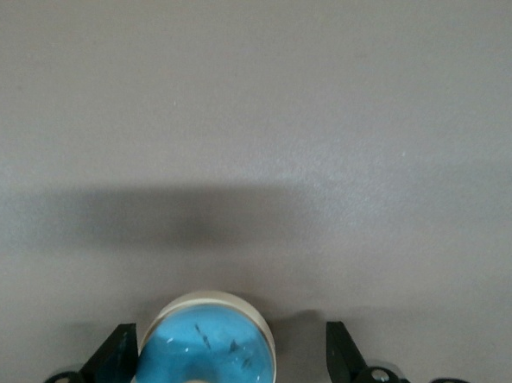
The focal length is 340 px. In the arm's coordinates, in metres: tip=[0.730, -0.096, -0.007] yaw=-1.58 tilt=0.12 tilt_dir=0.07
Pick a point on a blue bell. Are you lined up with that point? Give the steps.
Blue bell: at (206, 353)
Where the gripper would land: (231, 329)
Offset right in the picture ≈ -0.007 m
Offset up in the picture ≈ 0.004 m
Picture right, in the arm's axes = (cos(yaw), sin(yaw)) = (cos(-1.58), sin(-1.58)) = (-0.009, -1.000)
Picture up, in the arm's axes = (-sin(yaw), cos(yaw)) = (1.000, -0.009)
Move = offset right × picture right + offset up × picture up = -0.007 × (-0.009, -1.000) + 0.004 × (1.000, -0.009) = (0.004, 0.007) m
Target = tip + move = (0.730, -0.096) + (0.004, 0.007) = (0.734, -0.089) m
Distance to move = √(0.004² + 0.007²) = 0.008 m
Lined up (within 0.02 m)? 0.008 < 0.02, so yes
